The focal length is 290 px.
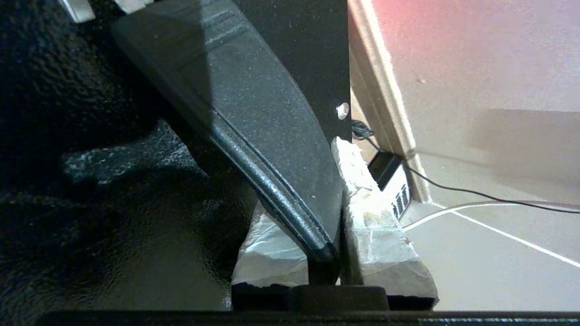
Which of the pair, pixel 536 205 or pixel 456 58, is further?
pixel 536 205

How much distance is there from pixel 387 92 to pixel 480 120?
0.421ft

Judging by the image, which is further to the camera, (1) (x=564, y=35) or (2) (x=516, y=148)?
(2) (x=516, y=148)

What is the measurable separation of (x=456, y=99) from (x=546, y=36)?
0.410ft

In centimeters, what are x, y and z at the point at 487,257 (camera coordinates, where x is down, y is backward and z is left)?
(18.7, -56.6, -38.5)

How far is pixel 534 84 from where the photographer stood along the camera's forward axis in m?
0.28

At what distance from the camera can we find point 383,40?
1.186ft

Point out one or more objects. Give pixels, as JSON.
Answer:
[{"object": "handle", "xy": [272, 150]}]

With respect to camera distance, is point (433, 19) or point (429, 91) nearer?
point (433, 19)

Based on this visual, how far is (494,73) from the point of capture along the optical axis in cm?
30.0

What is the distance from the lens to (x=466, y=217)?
61.5 cm

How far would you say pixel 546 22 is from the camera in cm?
23.4

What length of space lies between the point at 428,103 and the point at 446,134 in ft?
0.21

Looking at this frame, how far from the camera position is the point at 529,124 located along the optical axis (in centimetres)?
32.3

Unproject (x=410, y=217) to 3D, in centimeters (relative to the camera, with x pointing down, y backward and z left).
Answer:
(13.1, -69.7, -28.4)

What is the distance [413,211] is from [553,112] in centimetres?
44.3

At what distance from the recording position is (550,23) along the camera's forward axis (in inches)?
9.20

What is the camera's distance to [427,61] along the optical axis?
34.3cm
